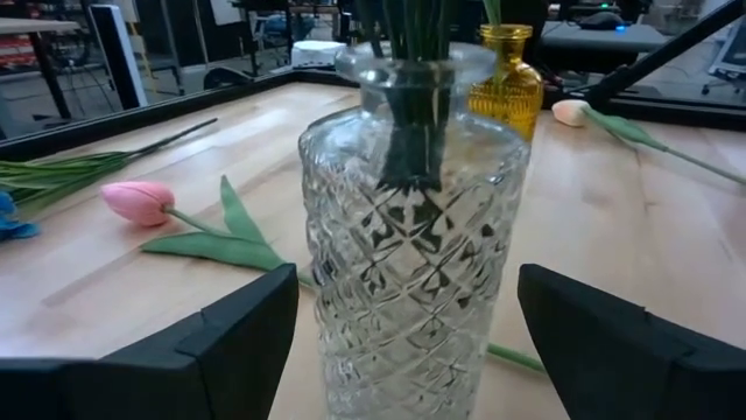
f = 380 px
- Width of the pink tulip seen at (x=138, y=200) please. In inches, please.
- 1.1 in
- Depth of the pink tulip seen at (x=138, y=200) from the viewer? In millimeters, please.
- 254 mm
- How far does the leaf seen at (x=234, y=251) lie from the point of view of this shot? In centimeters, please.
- 23.1 cm
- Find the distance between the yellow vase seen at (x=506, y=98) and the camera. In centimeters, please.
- 25.2 cm
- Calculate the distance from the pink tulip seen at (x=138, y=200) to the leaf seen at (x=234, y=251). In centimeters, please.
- 8.5 cm
